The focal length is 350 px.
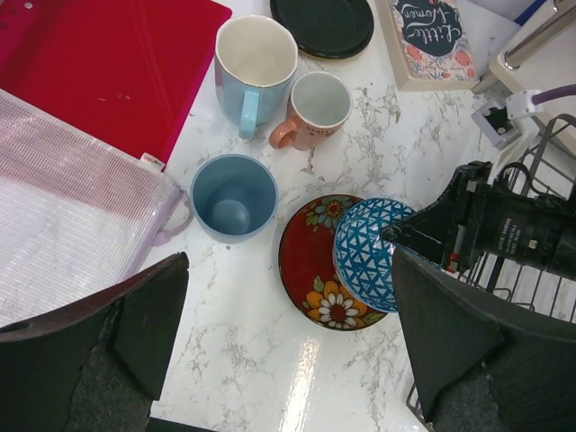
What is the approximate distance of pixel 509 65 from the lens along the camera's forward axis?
1.575 ft

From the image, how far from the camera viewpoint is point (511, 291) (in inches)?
18.75

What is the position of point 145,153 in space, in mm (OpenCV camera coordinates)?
(-166, -72, 396)

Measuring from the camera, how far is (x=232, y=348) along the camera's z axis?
15.07 inches

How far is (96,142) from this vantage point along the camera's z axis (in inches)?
15.34

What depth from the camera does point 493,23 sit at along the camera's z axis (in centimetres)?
58.8

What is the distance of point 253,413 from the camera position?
1.224 feet

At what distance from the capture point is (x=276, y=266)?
0.414 meters

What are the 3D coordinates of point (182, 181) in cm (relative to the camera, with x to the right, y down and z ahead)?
(-12.9, -4.2, 41.2)

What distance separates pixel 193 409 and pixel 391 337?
236 millimetres

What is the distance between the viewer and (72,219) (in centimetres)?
37.4

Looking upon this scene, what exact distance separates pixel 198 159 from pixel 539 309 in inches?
19.52

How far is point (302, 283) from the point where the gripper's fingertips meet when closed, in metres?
0.262

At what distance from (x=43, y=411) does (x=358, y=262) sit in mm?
312

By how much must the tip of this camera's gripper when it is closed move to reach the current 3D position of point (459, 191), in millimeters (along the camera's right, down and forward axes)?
(150, -42, 165)

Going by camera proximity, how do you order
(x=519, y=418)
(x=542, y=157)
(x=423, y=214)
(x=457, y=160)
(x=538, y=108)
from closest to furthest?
1. (x=519, y=418)
2. (x=538, y=108)
3. (x=423, y=214)
4. (x=457, y=160)
5. (x=542, y=157)

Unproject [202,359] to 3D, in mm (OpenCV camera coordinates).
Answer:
(-96, 151, 374)

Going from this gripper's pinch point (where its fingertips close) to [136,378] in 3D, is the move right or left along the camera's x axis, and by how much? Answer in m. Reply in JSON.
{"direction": "left", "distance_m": 0.043}

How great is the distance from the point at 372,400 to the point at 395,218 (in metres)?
0.213

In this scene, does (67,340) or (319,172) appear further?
(319,172)

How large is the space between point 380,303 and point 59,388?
305 millimetres

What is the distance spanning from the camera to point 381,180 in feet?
1.543

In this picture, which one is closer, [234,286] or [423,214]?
[423,214]

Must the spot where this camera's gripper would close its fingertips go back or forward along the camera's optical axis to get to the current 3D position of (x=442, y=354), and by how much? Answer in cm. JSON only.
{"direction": "back", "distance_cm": 5.1}

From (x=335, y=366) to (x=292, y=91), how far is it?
1.012ft

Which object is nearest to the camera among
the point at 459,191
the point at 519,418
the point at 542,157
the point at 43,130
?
the point at 519,418

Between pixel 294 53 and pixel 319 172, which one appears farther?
pixel 319 172
